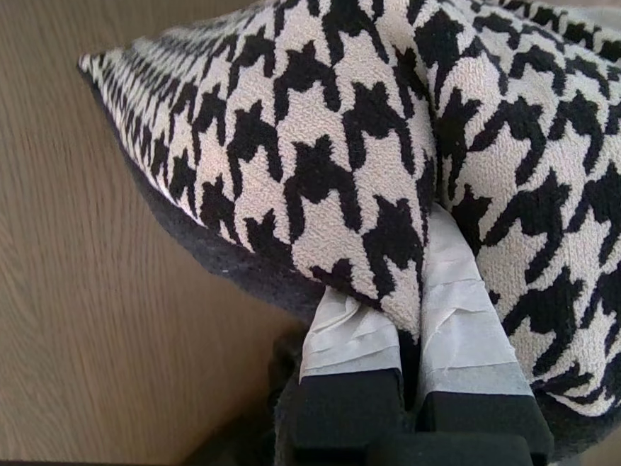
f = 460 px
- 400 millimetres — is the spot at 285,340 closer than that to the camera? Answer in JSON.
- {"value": false}
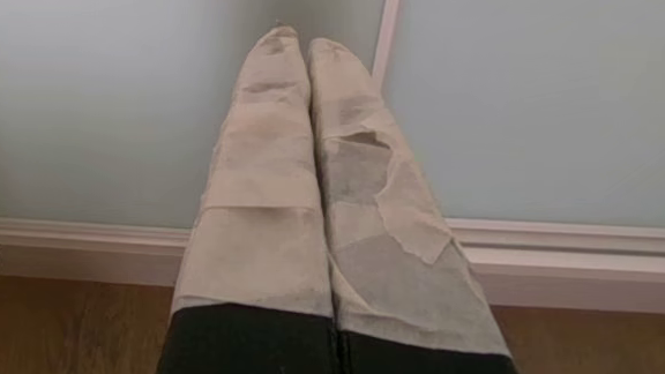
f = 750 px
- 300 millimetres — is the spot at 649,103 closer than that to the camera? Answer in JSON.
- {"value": false}
